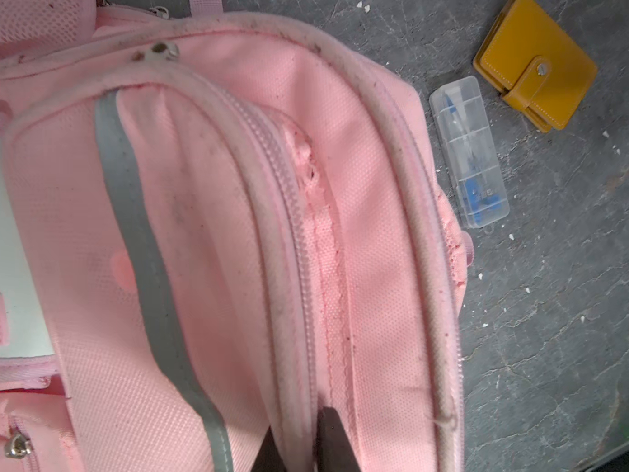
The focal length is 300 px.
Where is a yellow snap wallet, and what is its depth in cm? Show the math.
Pixel: (532, 61)
Edges: (493, 24), (577, 108)
Span in the image = sqrt((577 - 493)**2 + (108 - 24)**2) = 119 px
Physical span ~ 11.1 cm
Depth = focal length * physical span / span in the image = 300 * 11.1 / 119 = 28.0 cm
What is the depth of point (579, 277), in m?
0.329
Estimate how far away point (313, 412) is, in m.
0.075
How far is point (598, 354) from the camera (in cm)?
34.0
